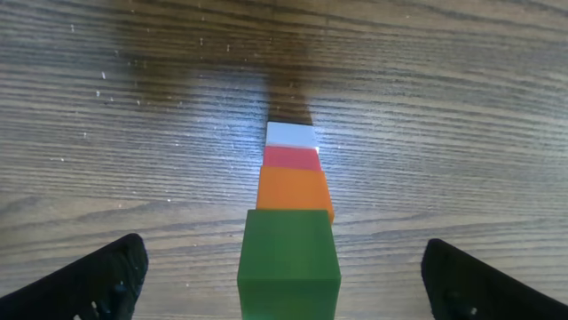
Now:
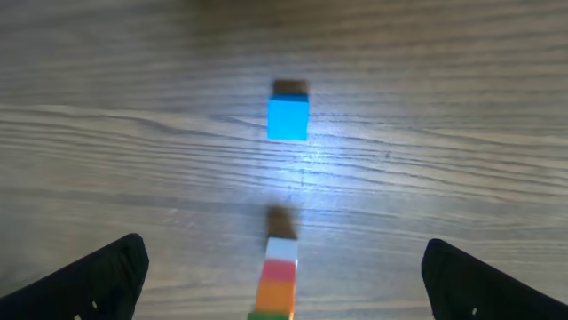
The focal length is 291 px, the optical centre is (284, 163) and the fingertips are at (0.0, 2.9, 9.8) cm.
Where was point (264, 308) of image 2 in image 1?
[274, 209]
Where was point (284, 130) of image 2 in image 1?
out of view
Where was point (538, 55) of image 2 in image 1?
out of view
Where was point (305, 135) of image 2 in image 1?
out of view
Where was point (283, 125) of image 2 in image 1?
out of view
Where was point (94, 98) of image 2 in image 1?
out of view
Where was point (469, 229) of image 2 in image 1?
out of view
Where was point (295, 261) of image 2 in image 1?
[316, 148]
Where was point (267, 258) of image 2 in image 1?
[269, 144]
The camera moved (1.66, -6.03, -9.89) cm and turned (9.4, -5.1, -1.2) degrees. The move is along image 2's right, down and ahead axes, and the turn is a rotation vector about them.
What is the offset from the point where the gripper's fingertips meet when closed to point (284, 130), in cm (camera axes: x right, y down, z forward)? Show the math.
Match in image 1: out of view, so can't triangulate
Depth ~ 20.1 cm
Right of the camera = (x - centre x) * depth / focal length = (284 - 284) * 20.1 / 291 = 0.0 cm
Down from the camera = (y - centre y) * depth / focal length = (130 - 163) * 20.1 / 291 = -2.3 cm
From the fingertips = (right, down, depth) - fingertips = (0.0, -2.3, 20.1) - (0.0, 2.9, 9.8) = (0.0, -5.2, 10.3) cm
Between the fingers? no
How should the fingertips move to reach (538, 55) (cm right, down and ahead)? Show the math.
Match in image 1: out of view, so can't triangulate
Depth ~ 19.7 cm
Right of the camera ~ 17.4 cm
Down from the camera ~ -7.4 cm
From the fingertips = (right, down, depth) - fingertips = (17.4, -7.4, 19.7) - (0.0, 2.9, 9.8) = (17.4, -10.3, 9.9) cm
Between the fingers? no
